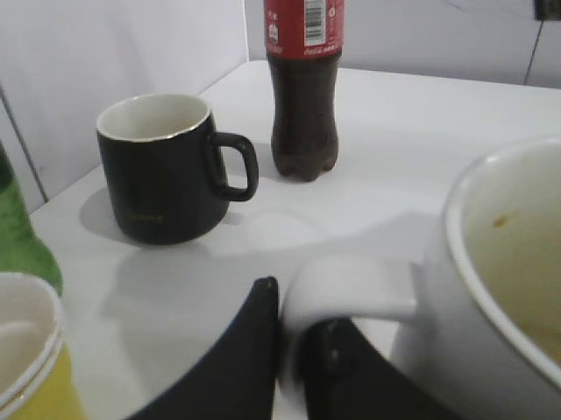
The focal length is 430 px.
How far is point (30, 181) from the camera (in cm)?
36.2
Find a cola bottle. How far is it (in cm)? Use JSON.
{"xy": [302, 87], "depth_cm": 34.4}
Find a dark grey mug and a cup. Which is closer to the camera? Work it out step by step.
Dark grey mug: at (162, 167), depth ≈ 29.2 cm
Cup: at (508, 290), depth ≈ 13.1 cm
Comparison: 13.1 < 29.2
Answer: cup
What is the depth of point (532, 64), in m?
0.574
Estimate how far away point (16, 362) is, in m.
0.197
